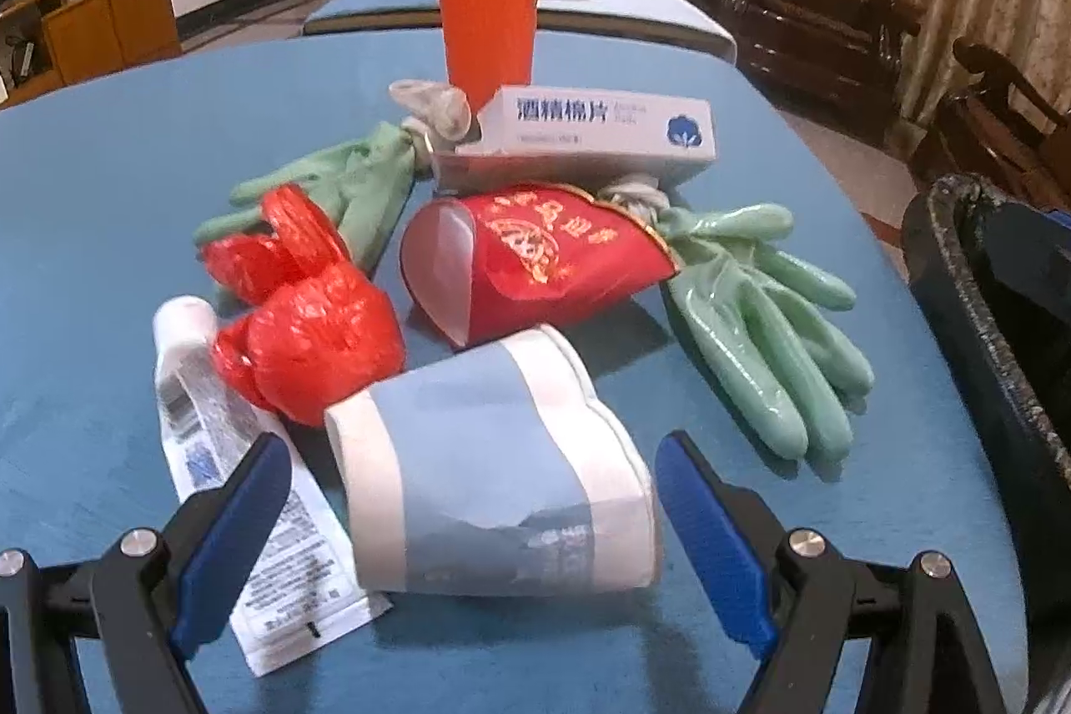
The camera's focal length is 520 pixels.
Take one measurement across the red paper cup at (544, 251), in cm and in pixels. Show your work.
Real span ≈ 8.8 cm
Endpoints: (405, 284), (647, 228)
Apparent span = √((647 − 405)² + (284 − 228)²) = 248 px
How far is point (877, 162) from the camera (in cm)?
134.1
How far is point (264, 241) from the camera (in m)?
0.163
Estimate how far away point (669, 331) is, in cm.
19.0
